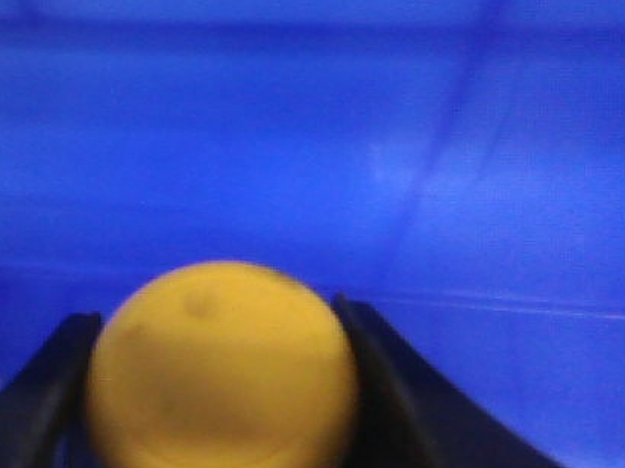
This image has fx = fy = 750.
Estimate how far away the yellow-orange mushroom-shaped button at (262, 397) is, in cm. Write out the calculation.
True size ≈ 3.4 cm
Edge pixels: (87, 397), (357, 397)
Apparent size = 357 - 87 = 270 px
Depth = focal length × true size / apparent size = 750 × 3.4 / 270 = 9.4 cm
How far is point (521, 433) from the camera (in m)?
0.21
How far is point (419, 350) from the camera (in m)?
0.23
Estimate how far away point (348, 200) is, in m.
0.19
